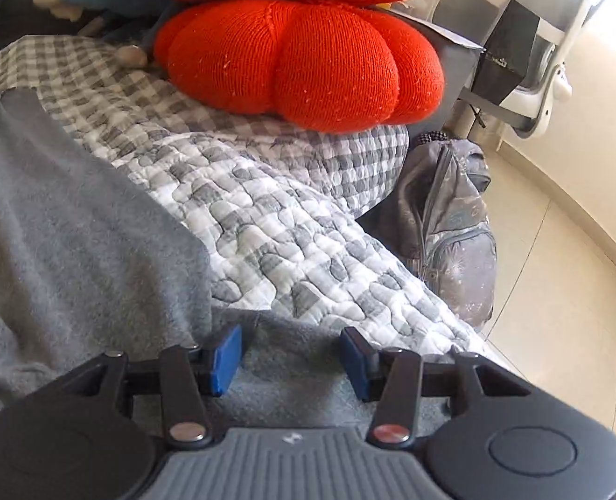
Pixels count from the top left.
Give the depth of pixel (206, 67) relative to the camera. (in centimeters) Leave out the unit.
27.0
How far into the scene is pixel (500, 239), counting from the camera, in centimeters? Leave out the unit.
111.0
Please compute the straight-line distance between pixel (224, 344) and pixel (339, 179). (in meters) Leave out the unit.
0.315
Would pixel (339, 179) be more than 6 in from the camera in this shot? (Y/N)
Y
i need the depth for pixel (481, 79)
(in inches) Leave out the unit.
25.1
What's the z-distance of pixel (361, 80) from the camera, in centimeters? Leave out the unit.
27.6
